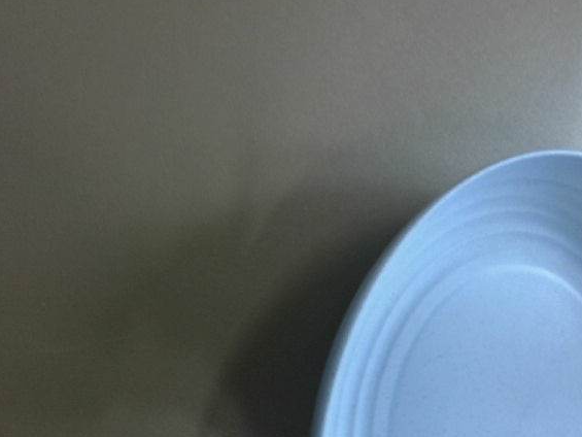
is point <137, 58> behind point <487, 366> depth-wise
no
Point <146, 354> — depth? No need to be exact.
16cm
From this vantage point, how far off is point <118, 103>? No need to be exact.
16cm
How far is point <137, 66> from where the picture was taken? No need to be exact.
16cm
What distance separates point <105, 108> from the camera? No need to be exact.
16cm
